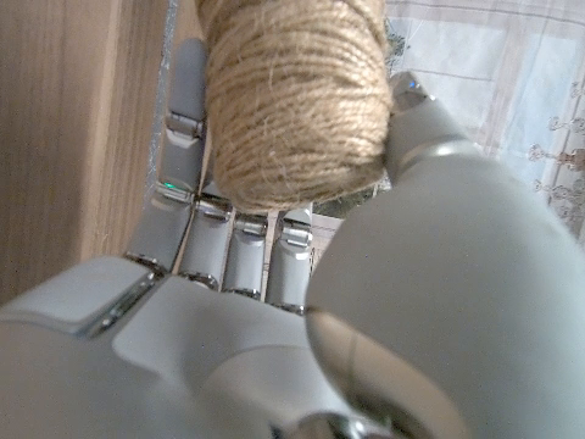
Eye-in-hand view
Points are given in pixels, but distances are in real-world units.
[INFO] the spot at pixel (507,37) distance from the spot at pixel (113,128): 61.4 centimeters
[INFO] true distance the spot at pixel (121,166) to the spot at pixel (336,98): 25.3 centimeters
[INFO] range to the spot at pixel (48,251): 18.8 centimeters
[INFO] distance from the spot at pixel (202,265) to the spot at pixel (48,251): 16.9 centimeters
